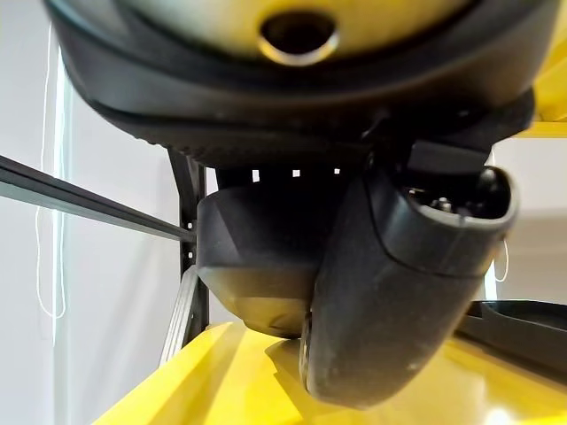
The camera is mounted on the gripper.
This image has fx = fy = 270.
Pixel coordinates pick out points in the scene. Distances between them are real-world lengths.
point-to-point distance the point at (x=384, y=367)–the point at (x=391, y=265) = 3.5 centimeters
3D dist the point at (x=321, y=142) to the point at (x=328, y=374) = 7.1 centimeters
Euclidean distance the point at (x=124, y=119) to the point at (x=154, y=58) = 1.9 centimeters
